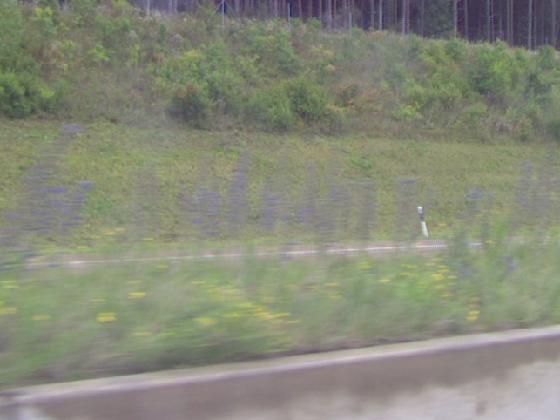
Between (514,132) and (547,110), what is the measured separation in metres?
3.07

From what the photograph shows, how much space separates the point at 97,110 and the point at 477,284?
3130 centimetres

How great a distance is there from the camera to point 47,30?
40.8 m

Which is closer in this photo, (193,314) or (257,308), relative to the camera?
(257,308)

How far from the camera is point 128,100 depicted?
118 feet

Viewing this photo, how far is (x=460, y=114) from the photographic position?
150 ft

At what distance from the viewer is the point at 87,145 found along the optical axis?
3105 centimetres

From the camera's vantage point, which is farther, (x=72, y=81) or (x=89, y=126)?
(x=72, y=81)

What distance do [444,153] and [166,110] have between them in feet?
44.6

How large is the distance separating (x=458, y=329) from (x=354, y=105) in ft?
131

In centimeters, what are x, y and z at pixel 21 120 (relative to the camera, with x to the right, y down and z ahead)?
(-972, -320, 3143)

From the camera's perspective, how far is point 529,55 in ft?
218

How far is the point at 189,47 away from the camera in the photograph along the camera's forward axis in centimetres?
4090

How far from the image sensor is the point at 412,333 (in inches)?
137

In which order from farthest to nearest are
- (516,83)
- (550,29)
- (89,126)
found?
(550,29) > (516,83) > (89,126)

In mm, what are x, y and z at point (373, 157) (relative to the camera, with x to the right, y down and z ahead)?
(4052, -2264, 38202)

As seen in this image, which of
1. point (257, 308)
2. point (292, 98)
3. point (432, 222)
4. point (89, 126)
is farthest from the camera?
point (292, 98)

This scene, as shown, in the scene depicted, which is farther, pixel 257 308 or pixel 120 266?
pixel 120 266

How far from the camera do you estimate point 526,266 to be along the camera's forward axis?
16.5ft

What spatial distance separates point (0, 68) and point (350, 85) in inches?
748

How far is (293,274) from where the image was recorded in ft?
14.4

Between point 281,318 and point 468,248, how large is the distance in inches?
115

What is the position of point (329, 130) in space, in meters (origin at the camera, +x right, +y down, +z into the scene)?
(2.27, -3.58, 40.10)
